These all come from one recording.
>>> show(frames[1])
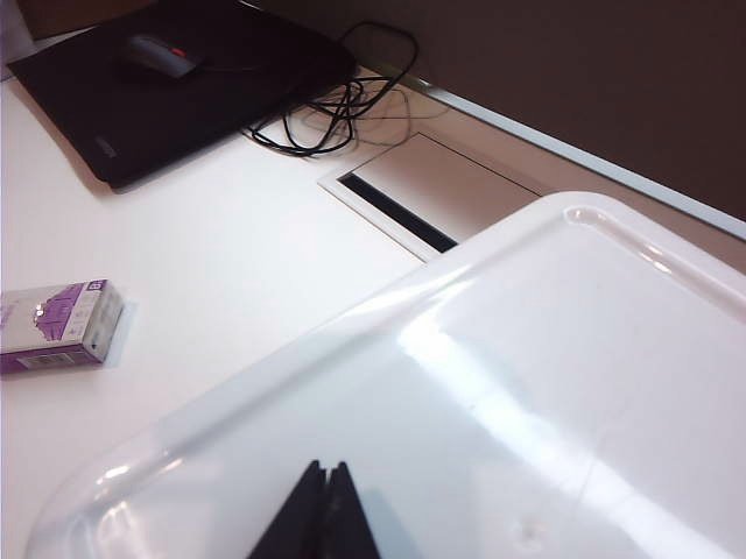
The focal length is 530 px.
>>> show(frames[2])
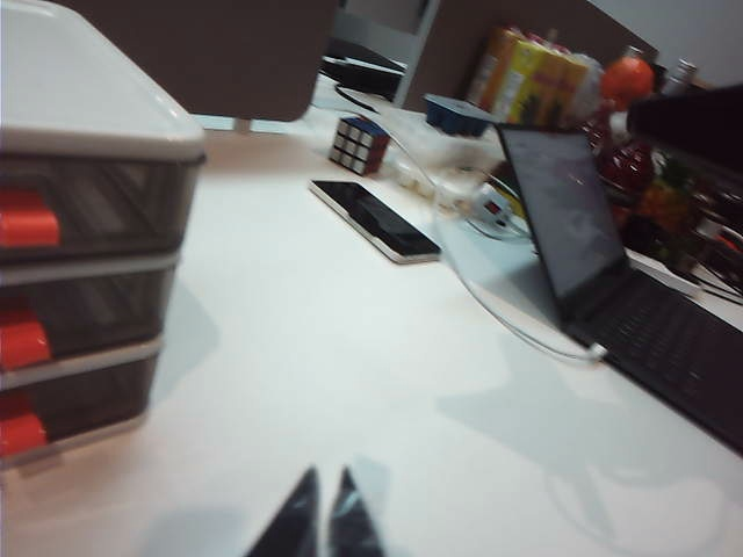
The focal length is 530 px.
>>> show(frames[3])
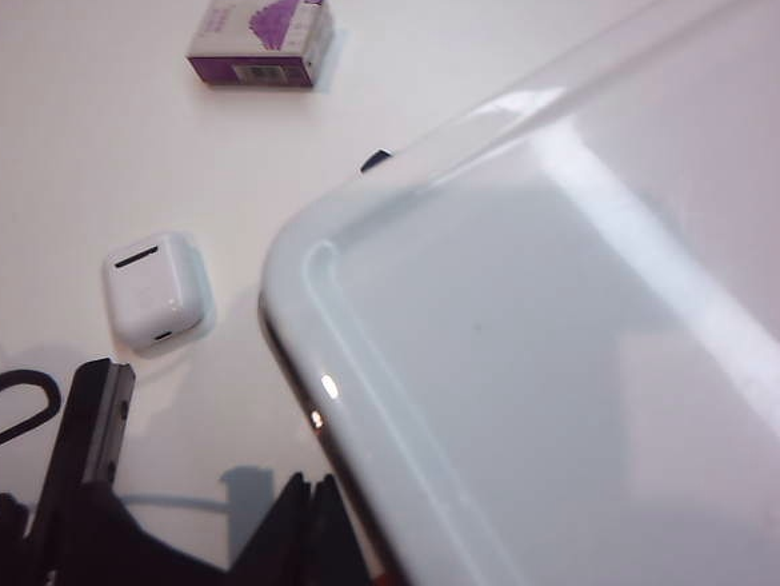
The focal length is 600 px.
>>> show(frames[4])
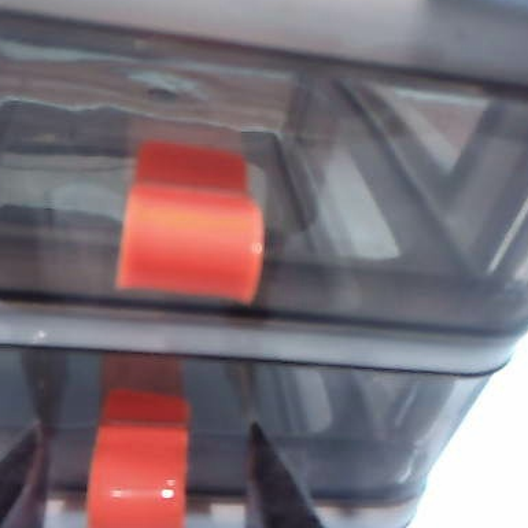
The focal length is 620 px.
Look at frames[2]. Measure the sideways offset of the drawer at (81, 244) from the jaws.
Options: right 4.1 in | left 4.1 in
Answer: left 4.1 in
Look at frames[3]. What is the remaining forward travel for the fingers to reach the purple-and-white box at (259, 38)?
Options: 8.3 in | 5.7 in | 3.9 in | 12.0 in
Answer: 12.0 in
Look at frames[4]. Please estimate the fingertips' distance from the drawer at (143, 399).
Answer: 0.3 in
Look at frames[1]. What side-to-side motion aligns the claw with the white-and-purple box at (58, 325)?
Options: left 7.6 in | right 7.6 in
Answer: left 7.6 in
